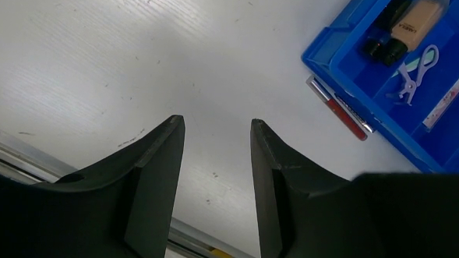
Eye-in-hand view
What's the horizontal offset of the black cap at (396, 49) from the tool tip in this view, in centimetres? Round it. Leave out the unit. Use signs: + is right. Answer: 21
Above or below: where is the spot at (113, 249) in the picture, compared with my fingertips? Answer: below
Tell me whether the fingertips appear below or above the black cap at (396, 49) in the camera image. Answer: below
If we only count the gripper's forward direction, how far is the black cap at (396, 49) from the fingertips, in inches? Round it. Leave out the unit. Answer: 7
